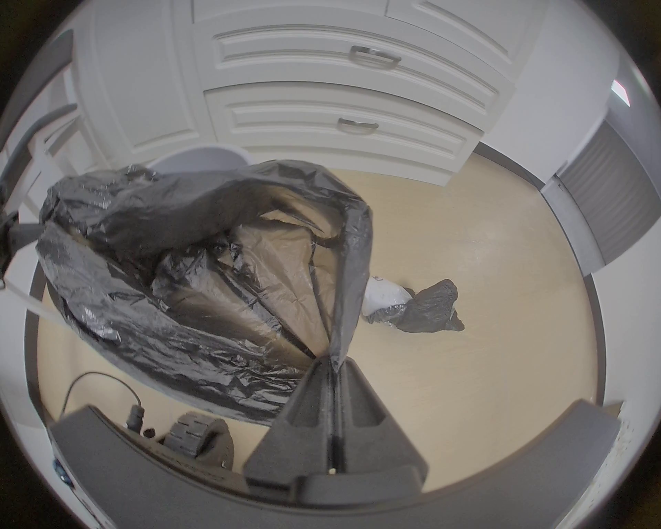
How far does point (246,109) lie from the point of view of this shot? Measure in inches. 13.3 inches
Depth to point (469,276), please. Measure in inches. 17.0 inches
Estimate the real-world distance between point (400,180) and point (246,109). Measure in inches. 20.8 inches
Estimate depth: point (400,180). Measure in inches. 22.5 inches
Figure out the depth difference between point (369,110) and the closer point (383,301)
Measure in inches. 2.7 inches
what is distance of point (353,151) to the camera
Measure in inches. 19.0 inches
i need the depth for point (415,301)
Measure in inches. 11.3 inches
